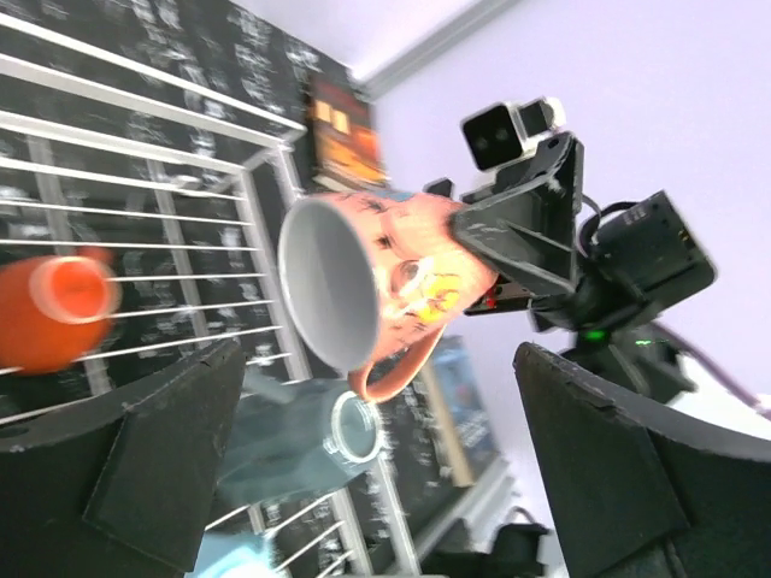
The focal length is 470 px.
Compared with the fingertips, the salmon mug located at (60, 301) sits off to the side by 16.7 centimetres to the left.
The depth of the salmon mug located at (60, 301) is 23.9 centimetres.
